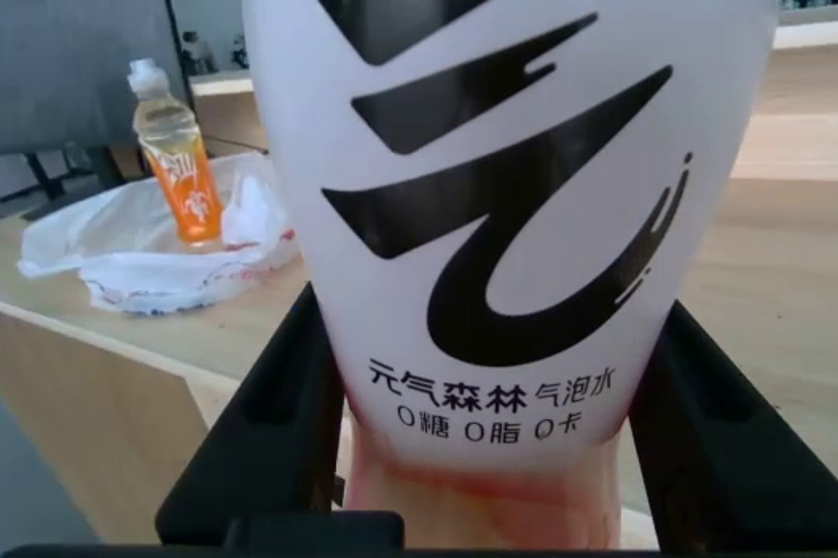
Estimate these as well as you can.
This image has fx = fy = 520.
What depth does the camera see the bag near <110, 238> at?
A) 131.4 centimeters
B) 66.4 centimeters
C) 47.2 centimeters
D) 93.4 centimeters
B) 66.4 centimeters
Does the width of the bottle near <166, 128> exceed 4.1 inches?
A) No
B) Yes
A) No
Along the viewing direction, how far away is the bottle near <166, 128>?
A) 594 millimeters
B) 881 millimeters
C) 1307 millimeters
A) 594 millimeters
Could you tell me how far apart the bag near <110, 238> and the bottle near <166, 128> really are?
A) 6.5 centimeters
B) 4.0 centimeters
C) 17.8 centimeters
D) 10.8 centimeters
C) 17.8 centimeters
